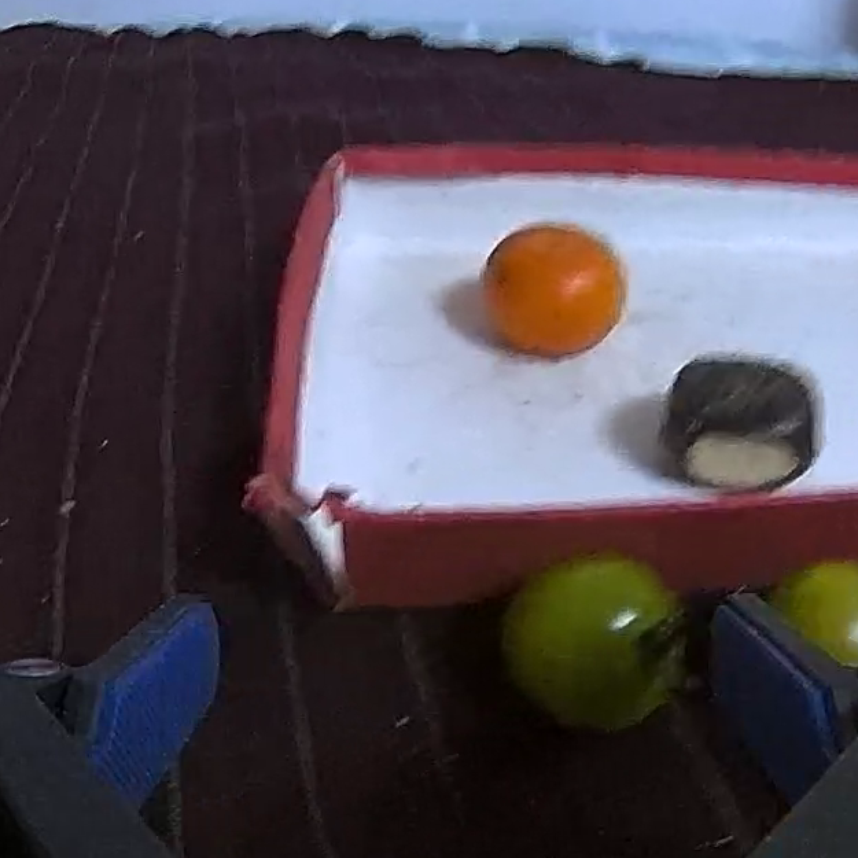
Would the green fruit at (593, 632) mostly fit inside a crop of the image's left half? Return JSON.
Answer: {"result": "no"}
Would it be wrong to say the green fruit at (593, 632) is in the left half of the picture? Return JSON.
Answer: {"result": "yes"}
